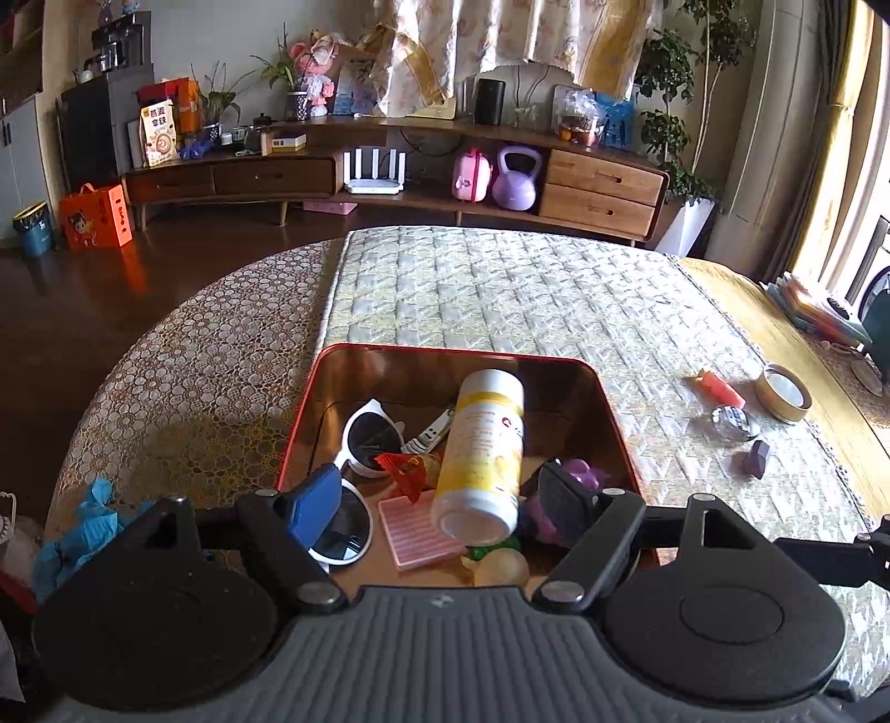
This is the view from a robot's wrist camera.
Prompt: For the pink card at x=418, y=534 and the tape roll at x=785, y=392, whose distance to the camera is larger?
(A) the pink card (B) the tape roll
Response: B

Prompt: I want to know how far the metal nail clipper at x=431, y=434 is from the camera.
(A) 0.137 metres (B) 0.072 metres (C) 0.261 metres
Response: C

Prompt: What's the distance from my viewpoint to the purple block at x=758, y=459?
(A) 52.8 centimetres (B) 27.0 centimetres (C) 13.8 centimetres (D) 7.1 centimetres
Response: B

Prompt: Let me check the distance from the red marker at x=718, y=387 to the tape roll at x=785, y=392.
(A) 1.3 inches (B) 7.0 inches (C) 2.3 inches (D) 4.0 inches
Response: D

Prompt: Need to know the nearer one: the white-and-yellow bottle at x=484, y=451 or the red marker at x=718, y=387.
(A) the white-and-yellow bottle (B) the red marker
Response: A

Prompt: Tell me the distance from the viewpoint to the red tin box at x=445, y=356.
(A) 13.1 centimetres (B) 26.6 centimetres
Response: B

